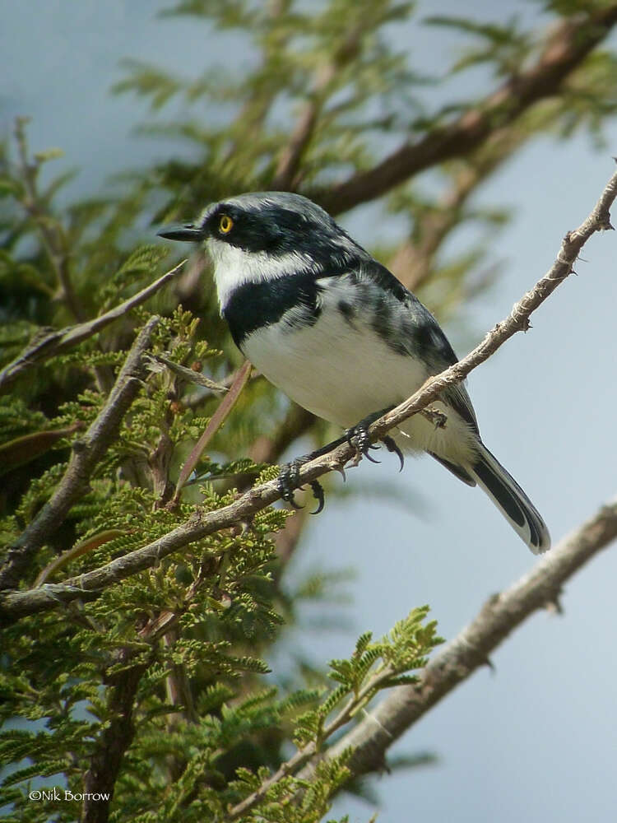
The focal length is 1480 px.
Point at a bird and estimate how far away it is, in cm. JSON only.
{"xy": [345, 333], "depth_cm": 34.6}
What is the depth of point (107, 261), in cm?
35.5
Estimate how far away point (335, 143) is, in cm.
39.6
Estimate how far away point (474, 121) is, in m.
0.442
